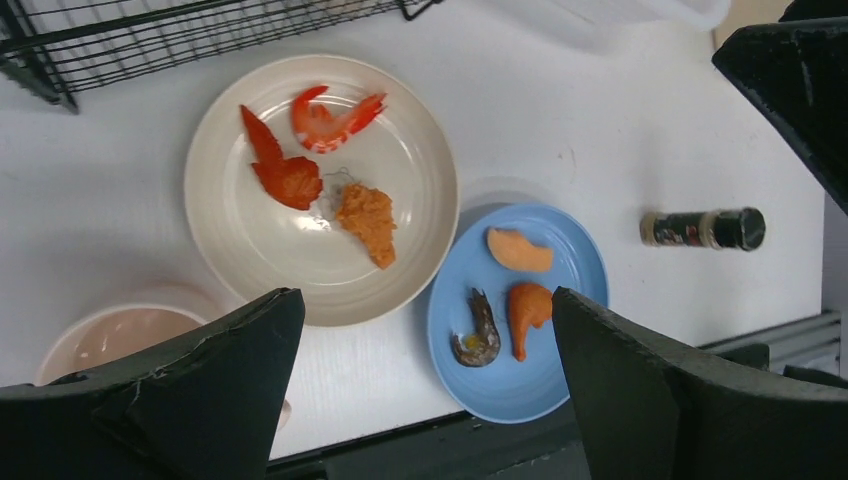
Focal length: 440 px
Question: Toward the cream plate at (272, 245), does the shrimp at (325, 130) need to move up or down in the image?
(A) down
(B) up
Answer: A

Question: I'm trying to figure out the layout here. Is the small dark-capped bottle on the left or the right of the shrimp in the photo?
(A) left
(B) right
Answer: B

Question: Direction in the image for moving the small dark-capped bottle to the shrimp? Select up or down.
(A) down
(B) up
Answer: B

Question: Is the small dark-capped bottle less wide than 20 millimetres?
(A) No
(B) Yes
Answer: A

Question: In the picture, would the cream plate at (272, 245) be moved right or left to get to the small dark-capped bottle?
(A) right
(B) left
Answer: A

